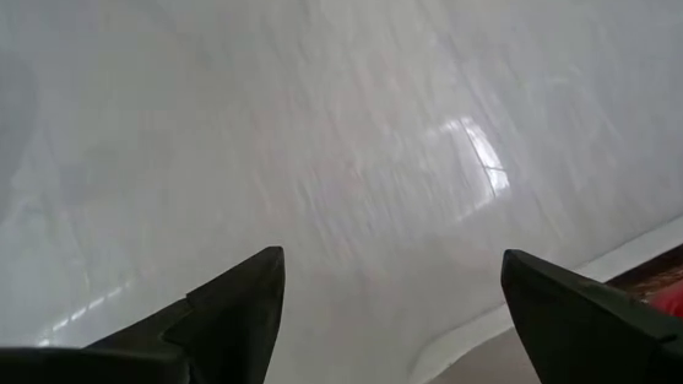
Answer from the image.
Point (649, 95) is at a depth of 19 cm.
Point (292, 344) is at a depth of 21 cm.
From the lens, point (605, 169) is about 19 cm away.
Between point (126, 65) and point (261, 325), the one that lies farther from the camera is point (126, 65).
